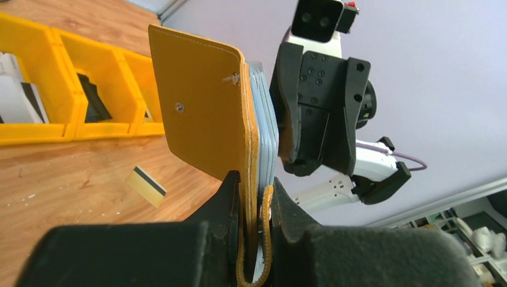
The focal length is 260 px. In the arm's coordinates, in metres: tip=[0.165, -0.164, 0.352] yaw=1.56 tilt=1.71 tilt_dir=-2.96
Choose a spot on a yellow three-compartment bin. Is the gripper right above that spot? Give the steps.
Yellow three-compartment bin: pixel (57, 54)
Going straight down, the gripper lands: below the image
Gap right in the image ≈ -0.177 m
Gap up in the image ≈ 0.288 m
Image right, in the arm's axes = (cos(yaw), sin(yaw)) = (cos(1.56), sin(1.56)) = (0.011, 1.000)
Image up, in the arm's axes = (-sin(yaw), cos(yaw)) = (-1.000, 0.011)
Move = gap right × image right + gap up × image up = -0.177 × (0.011, 1.000) + 0.288 × (-1.000, 0.011) = (-0.290, -0.174) m
Goal = tip + move = (0.165, -0.164) + (-0.290, -0.174) = (-0.125, -0.338) m
Length of the move = √((-0.290)² + (-0.174)²) = 0.338 m
Lined up (within 0.02 m)? 0.338 ≥ 0.02, so no
